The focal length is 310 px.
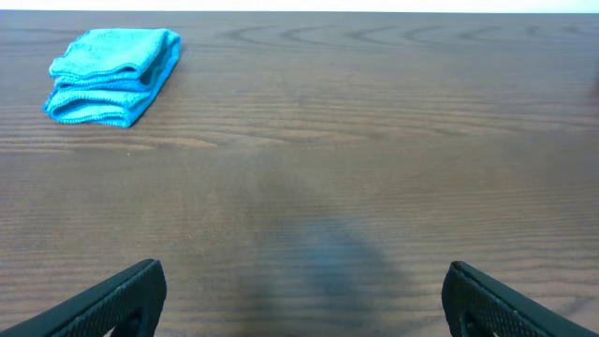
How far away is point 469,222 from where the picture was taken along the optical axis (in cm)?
26.4

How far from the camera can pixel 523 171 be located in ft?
1.008

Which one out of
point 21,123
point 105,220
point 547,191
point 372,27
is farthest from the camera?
point 372,27

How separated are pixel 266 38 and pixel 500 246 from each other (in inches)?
16.23

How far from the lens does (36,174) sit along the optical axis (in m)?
0.275

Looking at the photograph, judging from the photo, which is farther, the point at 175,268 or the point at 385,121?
the point at 385,121

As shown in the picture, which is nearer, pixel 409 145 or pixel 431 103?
pixel 409 145

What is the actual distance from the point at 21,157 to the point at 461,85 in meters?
0.511

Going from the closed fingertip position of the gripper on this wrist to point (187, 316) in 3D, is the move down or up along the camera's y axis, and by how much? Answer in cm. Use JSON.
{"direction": "down", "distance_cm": 6.6}

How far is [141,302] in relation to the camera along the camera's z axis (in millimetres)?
83

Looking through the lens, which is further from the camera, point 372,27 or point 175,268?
point 372,27

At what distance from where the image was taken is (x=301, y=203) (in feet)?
0.882

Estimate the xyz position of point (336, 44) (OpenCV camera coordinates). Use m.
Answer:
(0.053, -0.194, 0.471)

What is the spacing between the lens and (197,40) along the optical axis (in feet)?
1.510

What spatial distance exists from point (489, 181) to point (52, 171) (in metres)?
0.416

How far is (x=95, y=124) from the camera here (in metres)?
0.324

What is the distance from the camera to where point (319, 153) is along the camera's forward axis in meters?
0.311

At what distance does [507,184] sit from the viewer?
0.295 meters

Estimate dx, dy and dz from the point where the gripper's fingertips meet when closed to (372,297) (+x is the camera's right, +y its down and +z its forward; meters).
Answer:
(0.051, 0.058, 0.122)

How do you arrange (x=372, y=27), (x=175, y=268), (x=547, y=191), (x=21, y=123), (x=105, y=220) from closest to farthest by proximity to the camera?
(x=175, y=268) < (x=105, y=220) < (x=547, y=191) < (x=21, y=123) < (x=372, y=27)

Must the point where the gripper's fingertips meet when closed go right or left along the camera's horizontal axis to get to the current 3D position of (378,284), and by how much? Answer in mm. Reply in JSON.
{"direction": "right", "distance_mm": 57}

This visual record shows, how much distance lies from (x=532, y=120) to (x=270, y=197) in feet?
1.090

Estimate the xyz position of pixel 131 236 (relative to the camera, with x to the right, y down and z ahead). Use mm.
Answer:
(-136, 53, 240)

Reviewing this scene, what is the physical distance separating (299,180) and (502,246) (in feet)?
0.589

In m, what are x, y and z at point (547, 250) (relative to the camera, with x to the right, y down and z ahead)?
(0.203, 0.067, 0.249)

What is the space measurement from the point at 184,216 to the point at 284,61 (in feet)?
0.886

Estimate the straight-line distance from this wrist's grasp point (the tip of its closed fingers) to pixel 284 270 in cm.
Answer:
13.9
